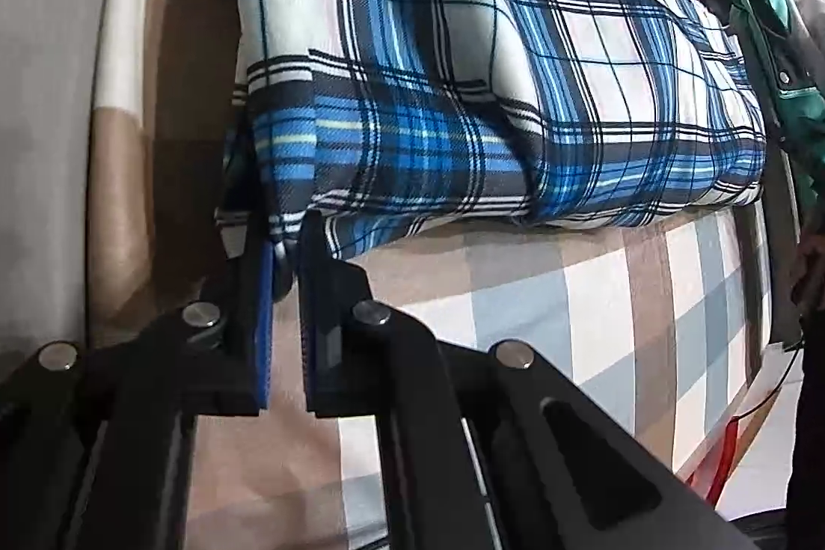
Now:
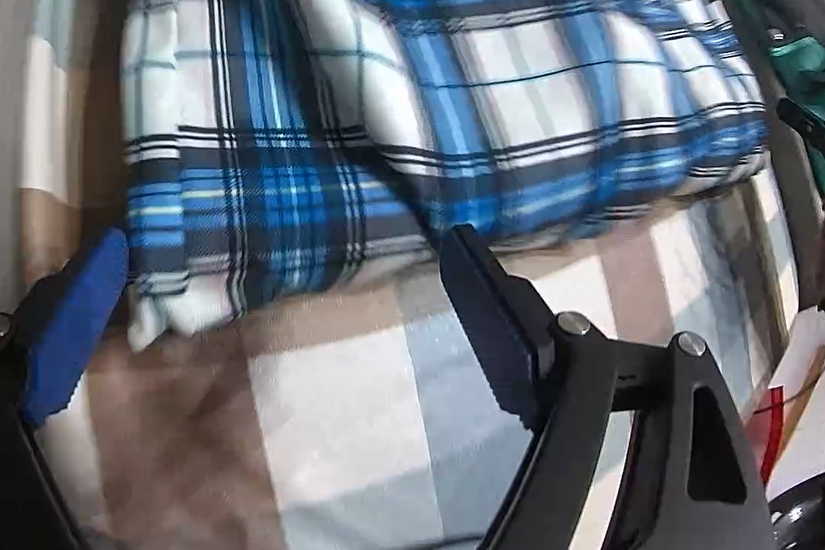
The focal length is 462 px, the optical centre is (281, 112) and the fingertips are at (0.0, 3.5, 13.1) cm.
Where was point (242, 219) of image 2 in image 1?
[375, 156]
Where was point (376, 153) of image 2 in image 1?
[497, 108]
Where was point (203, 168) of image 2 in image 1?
[335, 97]
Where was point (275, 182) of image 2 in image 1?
[407, 121]
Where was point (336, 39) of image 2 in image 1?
out of view
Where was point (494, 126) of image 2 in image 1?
[586, 101]
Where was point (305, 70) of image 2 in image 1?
[424, 17]
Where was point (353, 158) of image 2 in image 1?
[471, 111]
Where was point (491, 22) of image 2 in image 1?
[579, 7]
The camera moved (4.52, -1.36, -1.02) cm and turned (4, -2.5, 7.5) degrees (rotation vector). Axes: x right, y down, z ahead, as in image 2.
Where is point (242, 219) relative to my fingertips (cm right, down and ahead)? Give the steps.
In image 1: (375, 156)
Lens distortion: small
Without the rotation = (375, 156) rotated by (-4, 2.5, -7.5) degrees = (404, 175)
Disparity in x = 404 − 242 = 162 px
Pixels from centre = 404 − 281 = 123 px
Depth = (focal length × move right − pixels from centre × move ahead) / disparity = (462 × 4.52 − 123 × (-1.02)) / 162 = (2088.24 − (-125.46)) / 162 = 2213.7 / 162 = 13.7 cm
Right of the camera = (x − centre x) × depth / focal length = (242 − 281) × 13.7 / 462 = -1.2 cm
Down from the camera = (y − centre y) × depth / focal length = (219 − 112) × 13.7 / 462 = 3.2 cm
From the fingertips = (right, down, depth) − fingertips = (-1.2, 3.2, 13.7) − (0.0, 3.5, 13.1) = (-1.2, -0.3, 0.6) cm
Between the fingers? maybe
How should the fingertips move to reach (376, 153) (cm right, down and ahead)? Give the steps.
In image 1: (497, 108)
Lens distortion: too large to triangulate
Estimated depth ≈ 14.8 cm
Right of the camera = (x − centre x) × depth / focal length = (376 − 281) × 14.8 / 462 = 3.0 cm
Down from the camera = (y − centre y) × depth / focal length = (153 − 112) × 14.8 / 462 = 1.3 cm
From the fingertips = (right, down, depth) − fingertips = (3.0, 1.3, 14.8) − (0.0, 3.5, 13.1) = (3.0, -2.2, 1.7) cm
Between the fingers? no
